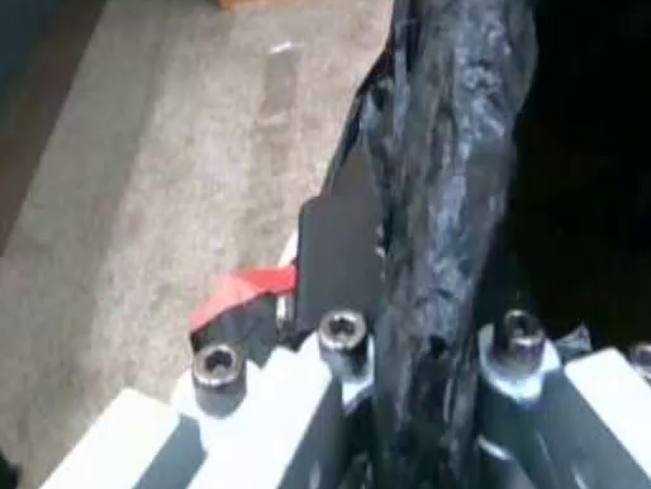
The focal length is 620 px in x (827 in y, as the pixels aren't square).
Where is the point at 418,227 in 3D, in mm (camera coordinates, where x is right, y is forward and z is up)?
(13, 89, 2)

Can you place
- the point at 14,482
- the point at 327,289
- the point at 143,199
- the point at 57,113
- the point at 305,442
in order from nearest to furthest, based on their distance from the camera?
1. the point at 305,442
2. the point at 327,289
3. the point at 14,482
4. the point at 143,199
5. the point at 57,113

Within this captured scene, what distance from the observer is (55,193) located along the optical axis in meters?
0.790

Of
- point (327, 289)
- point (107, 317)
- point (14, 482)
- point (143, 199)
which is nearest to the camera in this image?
point (327, 289)

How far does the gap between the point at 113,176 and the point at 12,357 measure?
0.216 metres

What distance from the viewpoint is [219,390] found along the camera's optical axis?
3.61 inches

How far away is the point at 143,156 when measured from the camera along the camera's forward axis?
31.57 inches

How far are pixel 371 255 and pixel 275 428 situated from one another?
0.128 ft

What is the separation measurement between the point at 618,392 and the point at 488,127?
3.2 centimetres

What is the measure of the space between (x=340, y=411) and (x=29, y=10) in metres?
0.633

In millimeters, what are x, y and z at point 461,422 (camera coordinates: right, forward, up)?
(18, 85, -18)

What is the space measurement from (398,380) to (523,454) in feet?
0.077

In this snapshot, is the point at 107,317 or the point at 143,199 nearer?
the point at 107,317

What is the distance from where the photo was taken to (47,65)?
98.2 centimetres

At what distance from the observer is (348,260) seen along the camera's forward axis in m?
0.112

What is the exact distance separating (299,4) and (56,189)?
418 millimetres

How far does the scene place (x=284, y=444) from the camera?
0.256 ft

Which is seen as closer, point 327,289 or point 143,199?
point 327,289

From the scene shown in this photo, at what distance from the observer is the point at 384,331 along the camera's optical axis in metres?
0.092

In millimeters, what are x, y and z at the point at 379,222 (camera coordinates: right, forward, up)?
(10, 118, 3)

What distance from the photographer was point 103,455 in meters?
0.078

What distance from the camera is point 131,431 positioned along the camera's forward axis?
81 millimetres

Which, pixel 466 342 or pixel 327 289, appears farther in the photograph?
pixel 327 289
